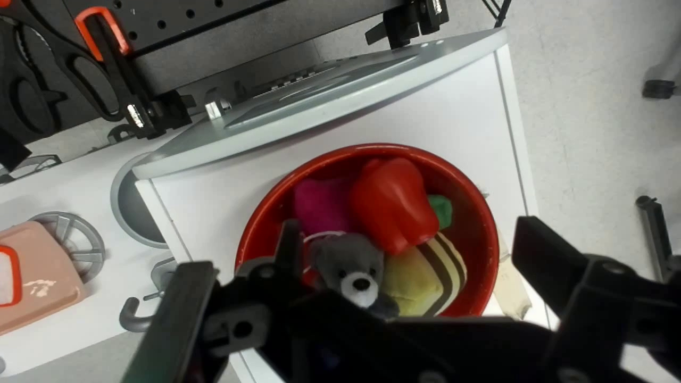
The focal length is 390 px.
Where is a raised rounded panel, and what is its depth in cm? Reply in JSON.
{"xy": [340, 107], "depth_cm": 20.4}
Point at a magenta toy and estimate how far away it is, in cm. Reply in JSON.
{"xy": [322, 204], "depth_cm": 22.5}
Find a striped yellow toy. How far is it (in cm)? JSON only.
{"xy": [423, 277], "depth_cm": 21.3}
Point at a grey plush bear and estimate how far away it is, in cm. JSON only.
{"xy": [348, 266], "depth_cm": 20.3}
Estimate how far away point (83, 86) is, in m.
0.332
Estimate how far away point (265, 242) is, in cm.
23.0
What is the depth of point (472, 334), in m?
0.093
